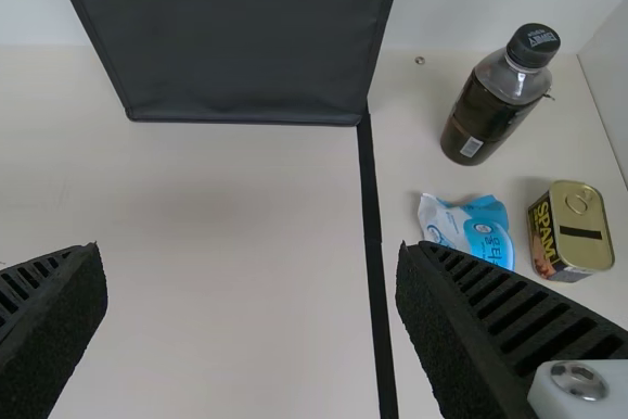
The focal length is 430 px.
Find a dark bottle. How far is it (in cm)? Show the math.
Position in the image: (505, 86)
Endpoints: (445, 154), (553, 31)
Span in the image = sqrt((553 - 445)**2 + (154 - 31)**2) = 164 px
Real span ~ 16.7 cm
Distance from the camera = focal length * real span / span in the image = 430 * 16.7 / 164 = 43.8 cm
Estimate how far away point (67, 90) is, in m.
0.553
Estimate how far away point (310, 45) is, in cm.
43.1
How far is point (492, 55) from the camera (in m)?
0.412
